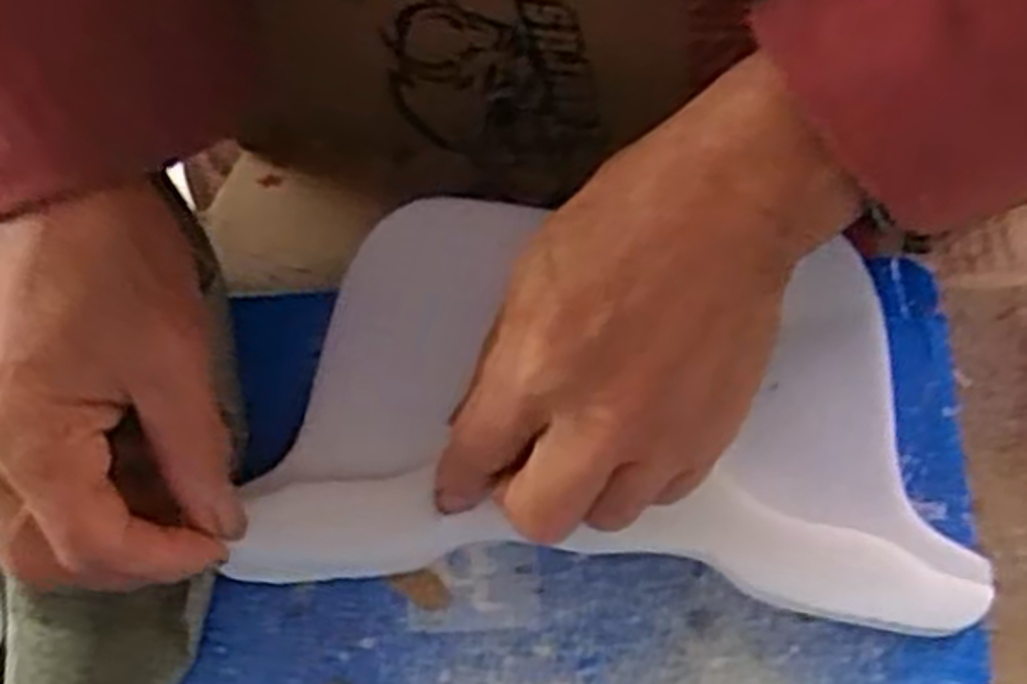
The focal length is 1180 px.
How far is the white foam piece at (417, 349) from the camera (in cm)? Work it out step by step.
Edges: (244, 506), (990, 563)
Actual span ≈ 26.1 cm
Span in pixels = √((990 − 244)² + (563 − 506)²) = 748 px
Depth = focal length × actual span ÷ span in pixels = 1180 × 26.1 ÷ 748 = 41.2 cm
